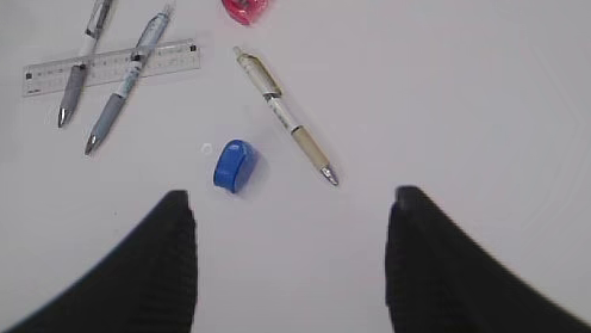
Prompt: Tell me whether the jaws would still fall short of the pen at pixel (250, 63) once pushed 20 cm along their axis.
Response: yes

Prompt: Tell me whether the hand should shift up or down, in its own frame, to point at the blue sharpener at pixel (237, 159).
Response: down

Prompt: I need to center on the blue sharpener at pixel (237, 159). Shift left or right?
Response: left

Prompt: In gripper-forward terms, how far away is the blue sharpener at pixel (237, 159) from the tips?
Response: 27.9 cm

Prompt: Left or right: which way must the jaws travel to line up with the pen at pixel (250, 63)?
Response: left

